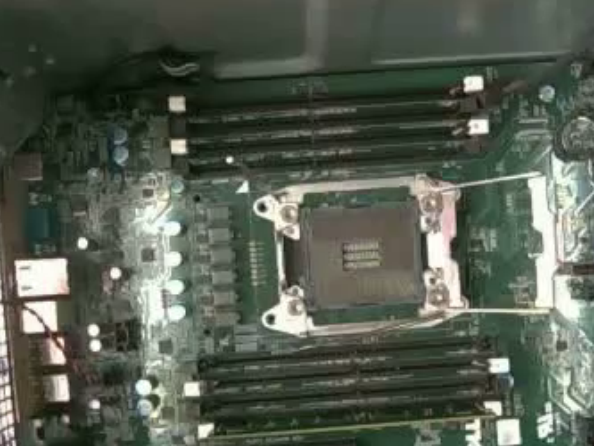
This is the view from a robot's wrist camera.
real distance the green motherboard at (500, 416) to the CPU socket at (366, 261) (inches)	4.1
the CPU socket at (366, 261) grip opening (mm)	86
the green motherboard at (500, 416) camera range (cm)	35.7
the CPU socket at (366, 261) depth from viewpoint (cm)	35.3
